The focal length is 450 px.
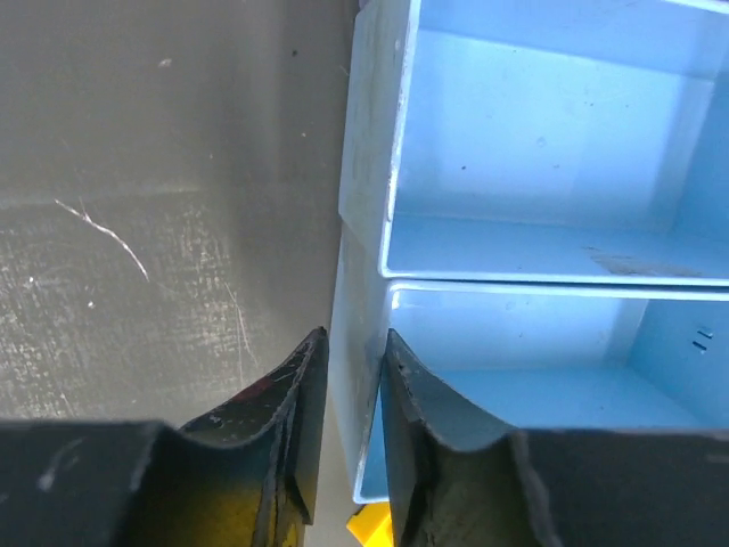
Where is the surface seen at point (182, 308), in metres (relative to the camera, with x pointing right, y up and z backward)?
(-0.073, -0.012, -0.178)

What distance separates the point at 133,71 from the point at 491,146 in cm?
13.4

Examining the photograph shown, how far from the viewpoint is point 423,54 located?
16.2cm

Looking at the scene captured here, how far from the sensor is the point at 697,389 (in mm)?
194

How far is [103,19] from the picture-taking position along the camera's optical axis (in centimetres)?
14.2

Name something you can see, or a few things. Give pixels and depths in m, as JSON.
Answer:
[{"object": "rack", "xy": [371, 527], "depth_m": 0.224}, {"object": "tray", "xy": [535, 137], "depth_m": 0.183}]

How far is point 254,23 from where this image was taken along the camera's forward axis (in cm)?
15.1

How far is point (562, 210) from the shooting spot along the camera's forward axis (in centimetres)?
19.5

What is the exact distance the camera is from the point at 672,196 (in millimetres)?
205

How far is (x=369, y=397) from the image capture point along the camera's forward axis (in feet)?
0.423

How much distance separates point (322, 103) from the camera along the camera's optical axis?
0.165m

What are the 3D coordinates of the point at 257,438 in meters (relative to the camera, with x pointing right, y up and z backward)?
(-0.015, -0.022, -0.061)

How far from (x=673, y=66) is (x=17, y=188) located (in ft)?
0.836

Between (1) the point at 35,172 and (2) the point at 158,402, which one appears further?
(2) the point at 158,402

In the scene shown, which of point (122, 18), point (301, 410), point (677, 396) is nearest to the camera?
point (301, 410)

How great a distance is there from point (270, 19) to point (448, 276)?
10.8 centimetres

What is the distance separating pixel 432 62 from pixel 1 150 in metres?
0.151

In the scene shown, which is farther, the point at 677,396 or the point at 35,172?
the point at 677,396
